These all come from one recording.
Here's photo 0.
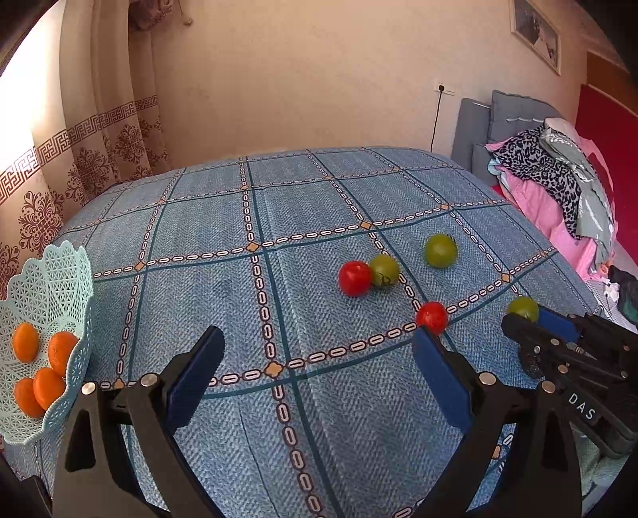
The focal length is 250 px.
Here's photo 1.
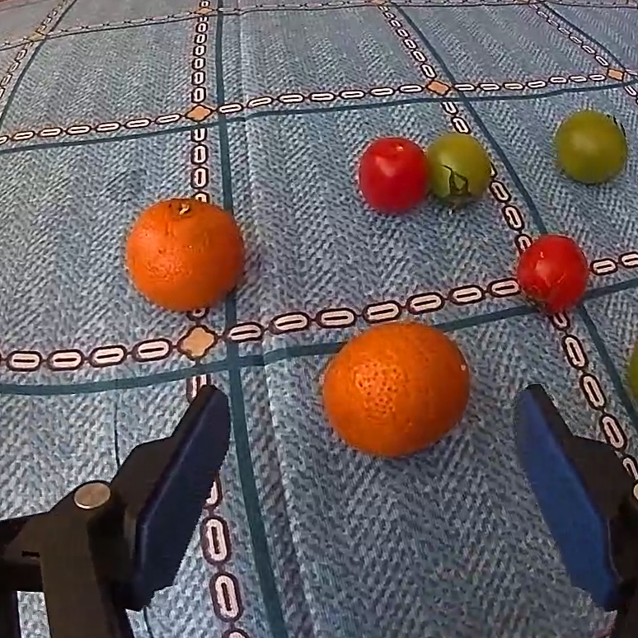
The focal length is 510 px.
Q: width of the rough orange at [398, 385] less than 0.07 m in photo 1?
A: Yes.
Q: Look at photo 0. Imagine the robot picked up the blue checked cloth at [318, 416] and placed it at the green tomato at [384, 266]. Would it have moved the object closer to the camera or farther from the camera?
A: Farther.
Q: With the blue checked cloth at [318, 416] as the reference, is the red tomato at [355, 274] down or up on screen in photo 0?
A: Up.
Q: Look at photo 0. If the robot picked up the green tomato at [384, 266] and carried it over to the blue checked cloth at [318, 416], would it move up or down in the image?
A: Down.
